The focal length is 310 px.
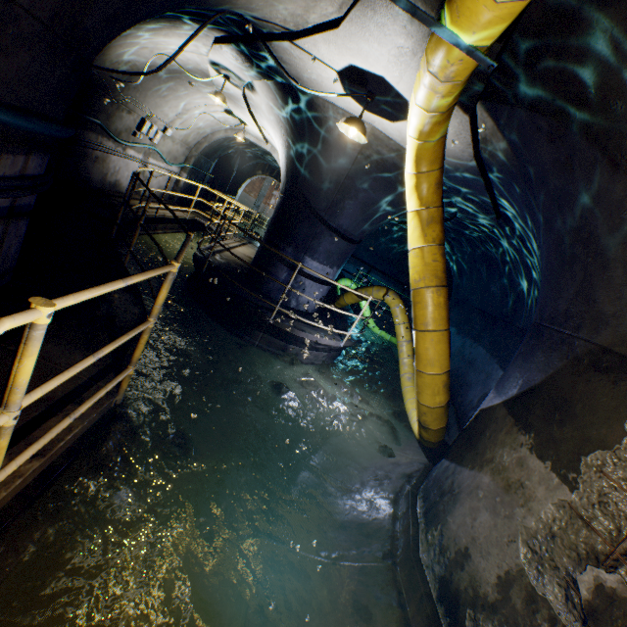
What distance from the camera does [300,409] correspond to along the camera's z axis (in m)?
5.42

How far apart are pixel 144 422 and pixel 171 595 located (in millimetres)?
1726

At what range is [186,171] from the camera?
12617 millimetres

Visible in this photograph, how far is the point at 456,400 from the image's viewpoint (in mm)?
8414

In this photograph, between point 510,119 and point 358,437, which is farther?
point 358,437

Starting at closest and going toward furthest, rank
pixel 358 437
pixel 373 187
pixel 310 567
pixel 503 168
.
pixel 310 567 → pixel 503 168 → pixel 358 437 → pixel 373 187

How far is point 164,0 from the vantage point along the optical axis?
2.68 m

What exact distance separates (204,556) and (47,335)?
7.97ft

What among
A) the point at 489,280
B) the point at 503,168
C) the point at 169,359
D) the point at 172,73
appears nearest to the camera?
the point at 503,168

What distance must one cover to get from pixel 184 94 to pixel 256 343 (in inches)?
297

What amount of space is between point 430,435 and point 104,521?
390 centimetres

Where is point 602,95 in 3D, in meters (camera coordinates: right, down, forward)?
(1.88, -1.42, 2.04)

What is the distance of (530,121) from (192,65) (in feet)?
24.6

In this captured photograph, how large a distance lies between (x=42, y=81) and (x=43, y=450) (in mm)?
2583

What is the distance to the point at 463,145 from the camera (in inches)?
157

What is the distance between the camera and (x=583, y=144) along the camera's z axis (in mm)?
2387

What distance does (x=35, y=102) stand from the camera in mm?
2346

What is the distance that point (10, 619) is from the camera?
76.7 inches

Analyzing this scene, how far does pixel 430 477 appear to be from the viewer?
3893 mm

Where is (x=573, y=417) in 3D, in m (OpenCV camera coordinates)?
(1.94, 0.78, 2.34)

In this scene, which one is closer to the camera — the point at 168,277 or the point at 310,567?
the point at 168,277

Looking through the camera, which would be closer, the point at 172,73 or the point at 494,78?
the point at 494,78

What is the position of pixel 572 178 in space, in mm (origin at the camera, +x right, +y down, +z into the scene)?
(2194, -1141, 2654)
